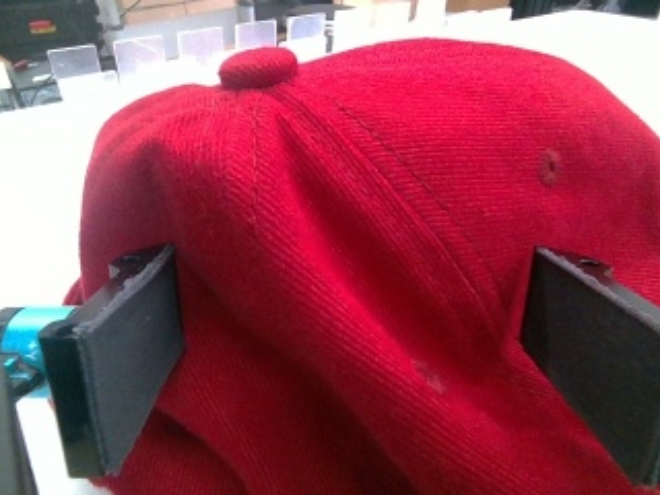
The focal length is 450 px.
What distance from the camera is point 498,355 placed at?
88mm

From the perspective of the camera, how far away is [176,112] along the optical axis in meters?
0.08

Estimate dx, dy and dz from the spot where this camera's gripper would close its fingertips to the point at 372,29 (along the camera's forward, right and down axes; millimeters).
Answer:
(225, 28, -172)

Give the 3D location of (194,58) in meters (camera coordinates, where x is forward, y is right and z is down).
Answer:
(0.280, -0.086, -0.120)

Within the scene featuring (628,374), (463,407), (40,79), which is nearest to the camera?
(628,374)

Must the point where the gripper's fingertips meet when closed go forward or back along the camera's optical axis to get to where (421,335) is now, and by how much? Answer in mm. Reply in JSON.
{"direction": "back", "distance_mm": 22}

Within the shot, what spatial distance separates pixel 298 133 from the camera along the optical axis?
0.09 m

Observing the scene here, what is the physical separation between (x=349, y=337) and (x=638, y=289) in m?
0.07

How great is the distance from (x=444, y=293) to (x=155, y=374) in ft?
0.18

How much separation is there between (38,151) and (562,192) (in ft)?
1.03

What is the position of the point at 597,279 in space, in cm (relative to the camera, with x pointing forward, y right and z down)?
(7.7, 4.5, 0.5)

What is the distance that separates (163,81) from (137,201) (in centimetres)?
23.1

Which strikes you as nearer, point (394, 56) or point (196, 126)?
point (196, 126)

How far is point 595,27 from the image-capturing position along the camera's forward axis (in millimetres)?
561

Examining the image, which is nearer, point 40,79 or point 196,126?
point 196,126

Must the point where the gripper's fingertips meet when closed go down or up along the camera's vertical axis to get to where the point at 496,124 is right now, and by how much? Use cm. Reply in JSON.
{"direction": "up", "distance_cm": 3.4}

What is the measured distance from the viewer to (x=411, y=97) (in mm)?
97

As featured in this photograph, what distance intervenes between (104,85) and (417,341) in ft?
0.82

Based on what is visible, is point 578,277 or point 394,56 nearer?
point 578,277

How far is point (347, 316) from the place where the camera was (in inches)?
3.22

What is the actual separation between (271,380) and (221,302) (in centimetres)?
2.4

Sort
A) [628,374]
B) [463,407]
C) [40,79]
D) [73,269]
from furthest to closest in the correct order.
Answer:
1. [40,79]
2. [73,269]
3. [463,407]
4. [628,374]

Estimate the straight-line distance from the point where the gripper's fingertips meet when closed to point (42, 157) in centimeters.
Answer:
26.4

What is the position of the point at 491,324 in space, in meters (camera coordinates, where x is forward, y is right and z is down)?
(0.090, 0.032, 0.015)

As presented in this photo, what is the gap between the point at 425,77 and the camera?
4.00 inches

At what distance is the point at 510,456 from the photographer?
3.61 inches

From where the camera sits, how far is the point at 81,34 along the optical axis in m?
2.14
